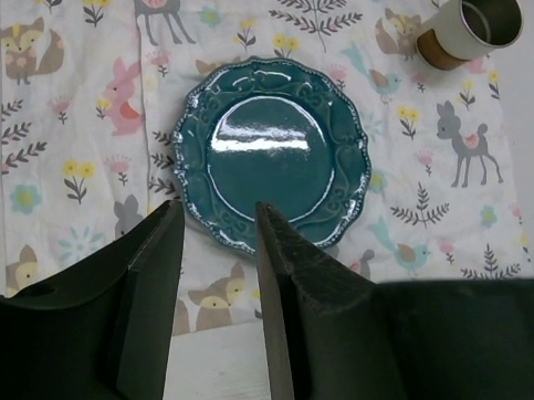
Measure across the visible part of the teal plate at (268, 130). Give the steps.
True size ≈ 19.7 cm
Edges: (176, 161), (366, 147)
Size in the image = sqrt((366 - 176)^2 + (161 - 147)^2) = 191 px
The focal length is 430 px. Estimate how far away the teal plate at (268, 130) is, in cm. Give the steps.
Distance from the camera = focal length * true size / size in the image = 430 * 19.7 / 191 = 44.4 cm
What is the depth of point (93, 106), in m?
0.410
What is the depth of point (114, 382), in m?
0.070
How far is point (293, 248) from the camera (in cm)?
9.9
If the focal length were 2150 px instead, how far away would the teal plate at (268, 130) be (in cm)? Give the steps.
Distance from the camera = focal length * true size / size in the image = 2150 * 19.7 / 191 = 221.8 cm
